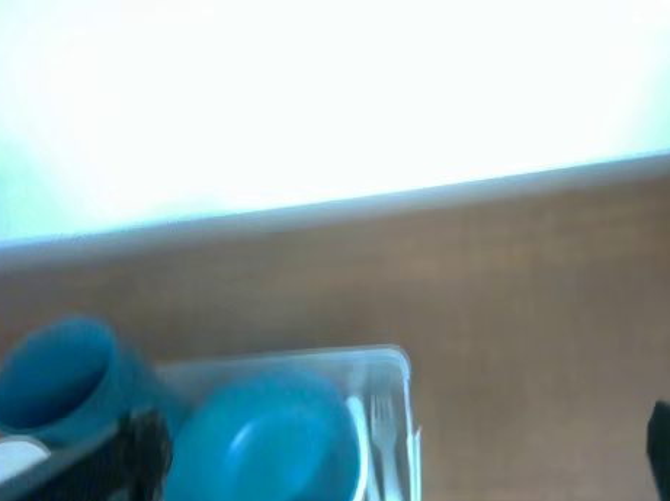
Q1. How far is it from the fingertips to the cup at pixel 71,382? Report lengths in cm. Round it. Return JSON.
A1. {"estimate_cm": 40}

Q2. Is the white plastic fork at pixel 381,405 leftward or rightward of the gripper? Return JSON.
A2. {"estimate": "left"}

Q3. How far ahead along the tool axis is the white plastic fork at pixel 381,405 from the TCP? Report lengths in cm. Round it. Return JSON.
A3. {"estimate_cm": 27}

